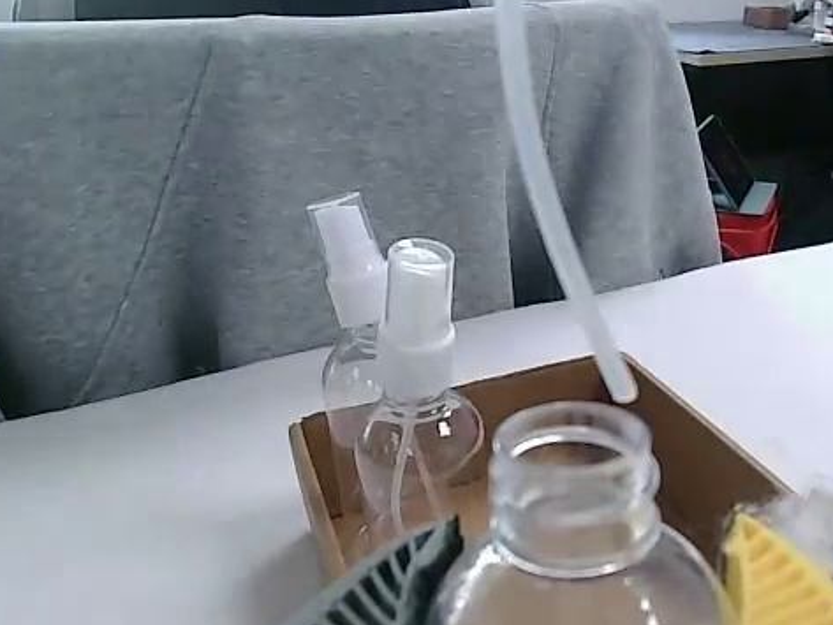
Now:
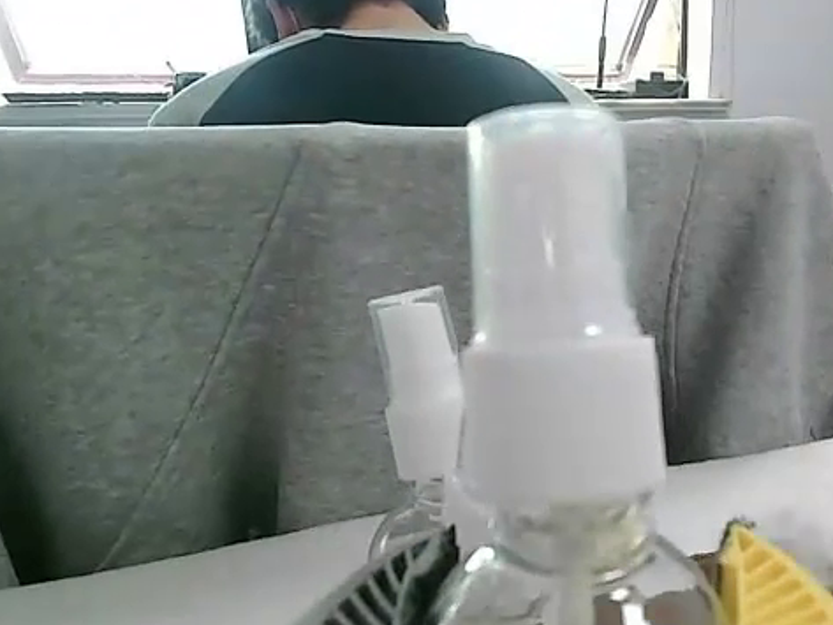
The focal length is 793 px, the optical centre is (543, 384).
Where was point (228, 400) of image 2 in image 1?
[167, 263]
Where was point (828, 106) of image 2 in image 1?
out of view
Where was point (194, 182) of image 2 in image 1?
[121, 76]
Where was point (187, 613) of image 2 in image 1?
[160, 434]
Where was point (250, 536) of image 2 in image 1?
[200, 372]
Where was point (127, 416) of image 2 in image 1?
[82, 279]
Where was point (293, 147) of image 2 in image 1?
[205, 43]
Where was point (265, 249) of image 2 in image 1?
[187, 132]
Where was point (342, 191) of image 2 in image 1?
[252, 81]
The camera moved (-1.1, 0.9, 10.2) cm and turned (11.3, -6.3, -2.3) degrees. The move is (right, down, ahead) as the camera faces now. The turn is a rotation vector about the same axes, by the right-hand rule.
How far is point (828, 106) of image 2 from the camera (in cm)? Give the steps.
In image 1: out of view, so can't triangulate
Depth by eye ~ 277.2 cm
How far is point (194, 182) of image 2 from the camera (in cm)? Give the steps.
In image 1: (121, 76)
Lens distortion: small
With the camera's turn undone = (121, 76) rotated by (-11.3, 6.3, 2.3) degrees = (254, 242)
Parallax in x = 254 - 194 = 60 px
Pixels from centre = 254 - 543 = -289 px
Depth = (focal length * move right - pixels from centre * move ahead) / parallax = (793 * (-1.1) - (-289) * 10.2) / 60 = (-872.3 - (-2947.8)) / 60 = 2075.5 / 60 = 34.6 cm
